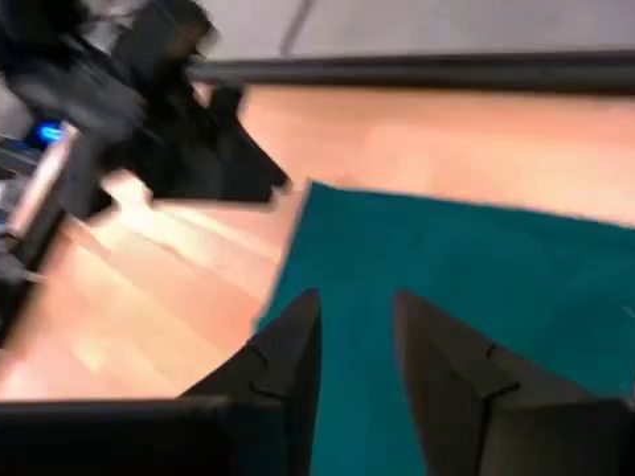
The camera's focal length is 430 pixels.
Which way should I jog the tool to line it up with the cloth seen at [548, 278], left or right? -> Right for the cloth seen at [548, 278].
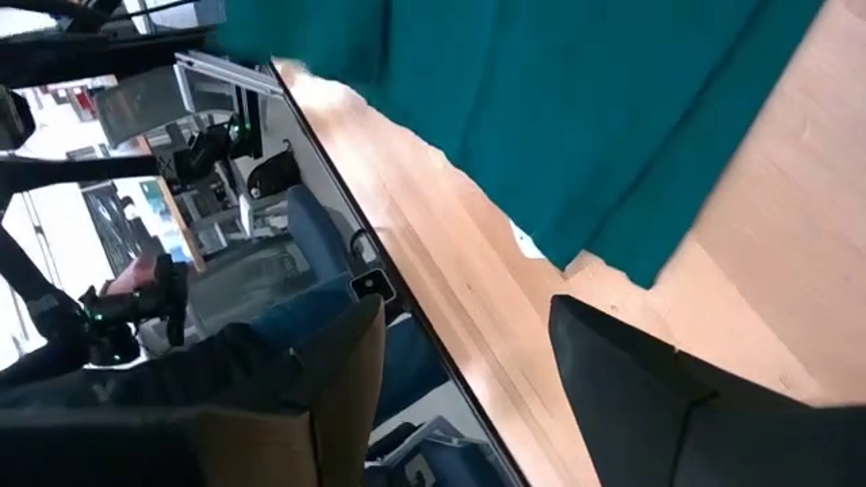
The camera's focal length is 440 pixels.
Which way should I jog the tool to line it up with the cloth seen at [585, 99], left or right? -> Right for the cloth seen at [585, 99].
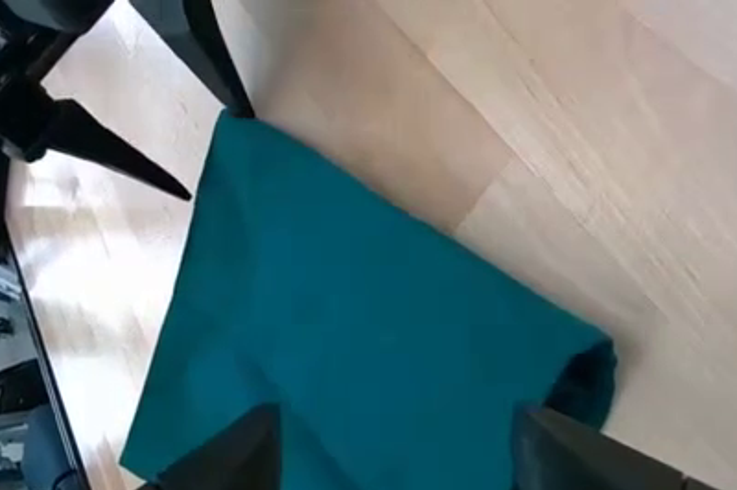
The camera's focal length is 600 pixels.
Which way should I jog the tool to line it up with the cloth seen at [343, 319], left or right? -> Left for the cloth seen at [343, 319].
